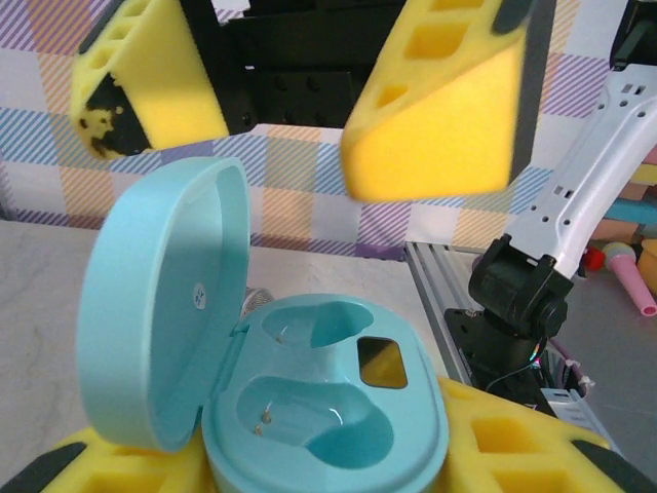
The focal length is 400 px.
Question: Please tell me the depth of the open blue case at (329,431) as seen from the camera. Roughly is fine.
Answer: About 64 mm from the camera.

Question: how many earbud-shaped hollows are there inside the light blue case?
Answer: there are two hollows.

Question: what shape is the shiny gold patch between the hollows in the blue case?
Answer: it's a square with rounded corners.

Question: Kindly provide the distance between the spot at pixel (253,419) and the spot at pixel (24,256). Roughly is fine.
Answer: 641 mm or so.

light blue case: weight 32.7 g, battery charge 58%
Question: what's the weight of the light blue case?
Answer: the light blue case weighs 32.7 g.

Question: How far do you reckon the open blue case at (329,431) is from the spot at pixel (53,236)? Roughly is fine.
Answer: Straight line: 694 mm.

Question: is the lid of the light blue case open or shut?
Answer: the lid is open.

